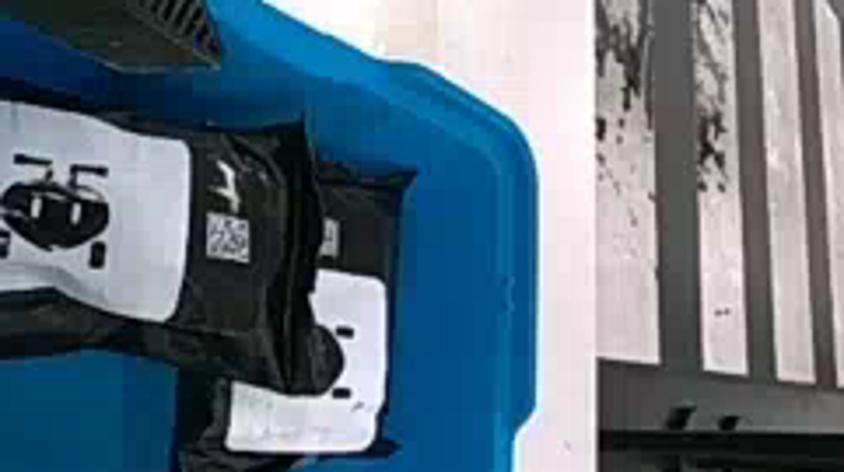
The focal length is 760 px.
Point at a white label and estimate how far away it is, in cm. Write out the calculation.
Pixel: (47, 194)
Opposite edges: (35, 289), (51, 111)
Size in the image = √((51 - 35)² + (289 - 111)²) = 179 px
True size ≈ 4.8 cm
Distance = focal length × true size / size in the image = 760 × 4.8 / 179 = 20.4 cm
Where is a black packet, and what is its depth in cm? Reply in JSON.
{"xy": [236, 333], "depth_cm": 22.9}
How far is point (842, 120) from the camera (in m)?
4.287
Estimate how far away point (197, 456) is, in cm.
24.5
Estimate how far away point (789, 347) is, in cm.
317.8
